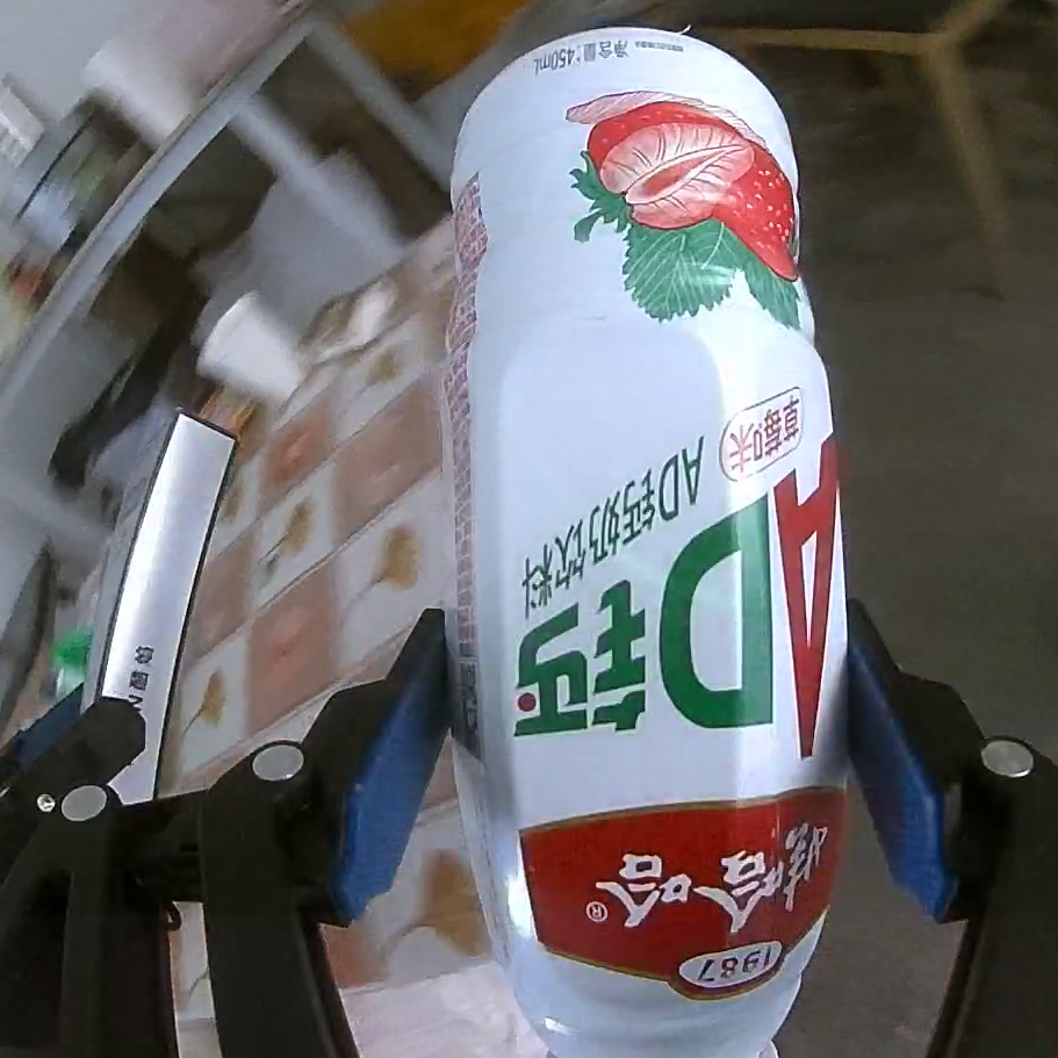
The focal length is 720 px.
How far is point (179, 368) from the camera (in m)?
1.38
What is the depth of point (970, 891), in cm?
6.0
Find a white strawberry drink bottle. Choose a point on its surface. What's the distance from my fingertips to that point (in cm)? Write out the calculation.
Where the fingertips would meet: at (642, 639), depth: about 12.9 cm
White strawberry drink bottle: at (647, 619), depth: about 8.7 cm
Forward = object depth - fingertip depth = 8.7 - 12.9 = -4.2 cm
Right of the fingertips: about 0.0 cm
Down from the fingertips: about -1.5 cm
Straight-line distance = sqrt(forward^2 + right^2 + down^2) = sqrt((-4.2)^2 + 0.0^2 + (-1.5)^2) = 4.5 cm
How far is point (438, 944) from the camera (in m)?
0.23
